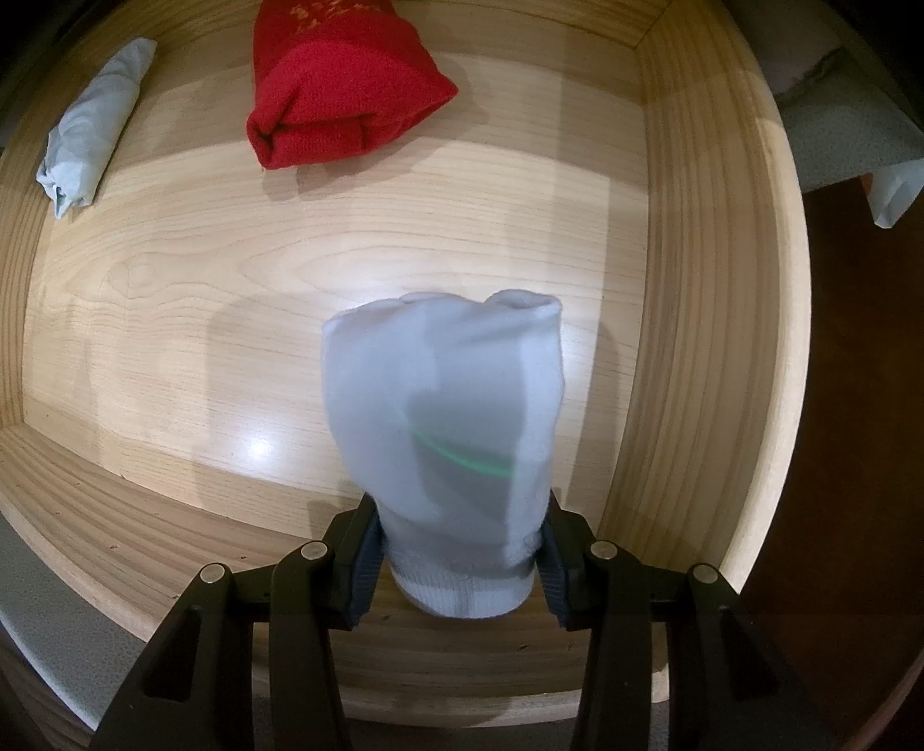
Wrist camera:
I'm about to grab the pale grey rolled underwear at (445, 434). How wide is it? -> 2.1 in.
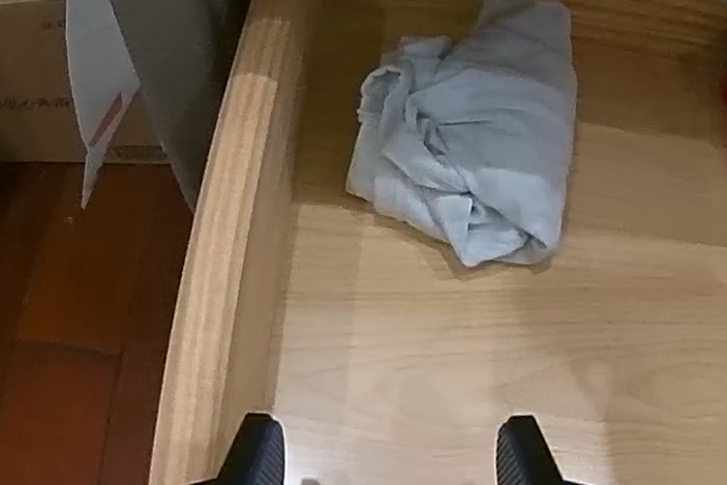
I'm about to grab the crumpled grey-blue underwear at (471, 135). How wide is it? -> 3.1 in.
